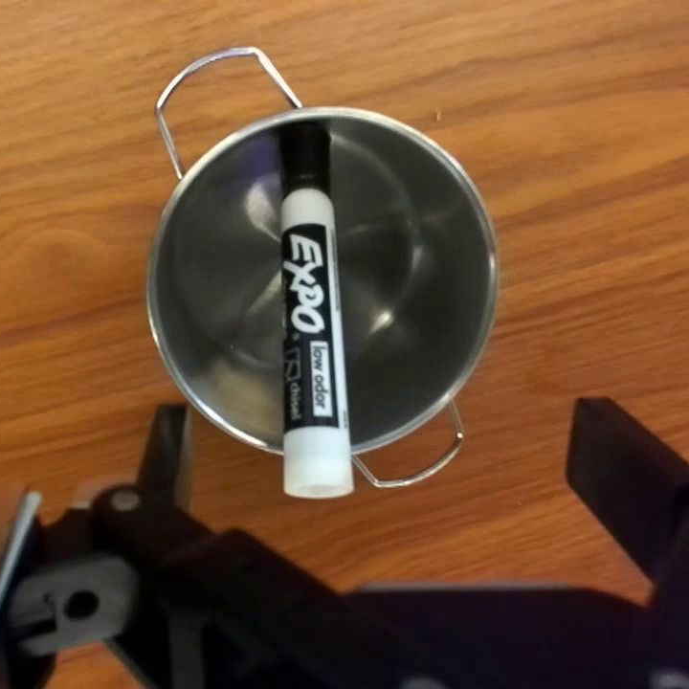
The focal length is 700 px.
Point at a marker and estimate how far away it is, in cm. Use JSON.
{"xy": [319, 477], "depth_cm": 18.0}
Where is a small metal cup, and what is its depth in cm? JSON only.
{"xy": [416, 235], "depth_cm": 24.0}
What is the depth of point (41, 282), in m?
0.250
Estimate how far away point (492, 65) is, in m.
0.240
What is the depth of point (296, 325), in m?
0.197
